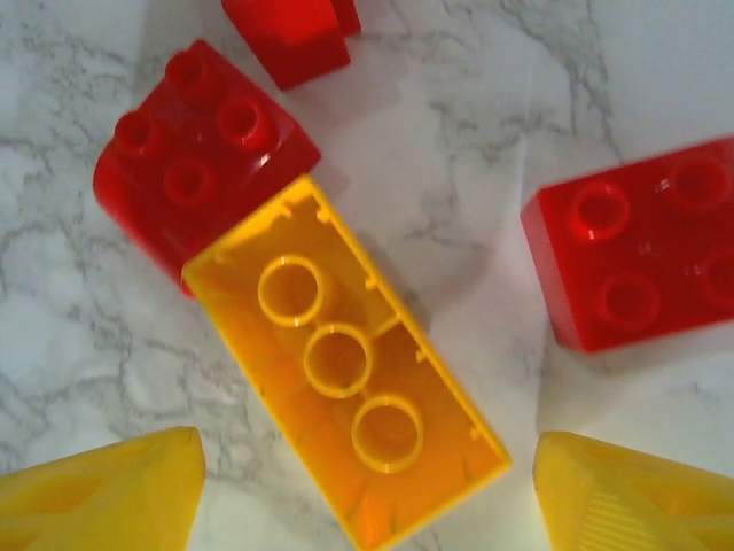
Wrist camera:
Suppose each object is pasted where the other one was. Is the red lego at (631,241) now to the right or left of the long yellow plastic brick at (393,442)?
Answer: Left.
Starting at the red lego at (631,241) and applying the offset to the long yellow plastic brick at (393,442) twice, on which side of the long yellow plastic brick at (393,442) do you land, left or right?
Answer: Left.
